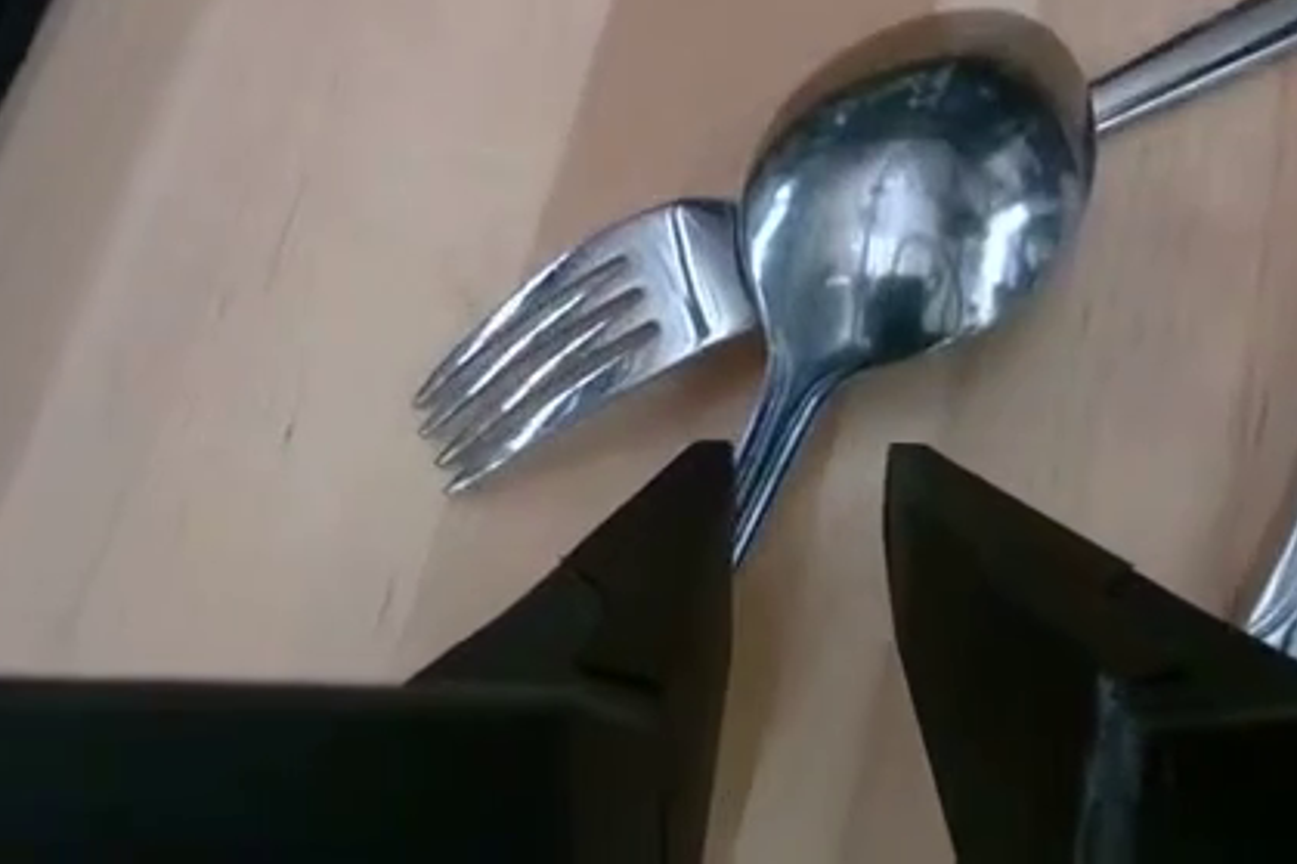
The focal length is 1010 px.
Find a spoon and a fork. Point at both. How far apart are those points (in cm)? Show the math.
Spoon: pixel (917, 215), depth: about 11.2 cm
Fork: pixel (586, 323), depth: about 12.8 cm
Difference across the image: about 4.0 cm
Depth difference = 12.8 - 11.2 = 1.6 cm
Distance = sqrt(difference across the image^2 + depth difference^2) = sqrt(4.0^2 + 1.6^2) = 4.3 cm
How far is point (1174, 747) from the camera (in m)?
0.051
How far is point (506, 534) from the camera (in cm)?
13.0
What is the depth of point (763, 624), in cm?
12.2
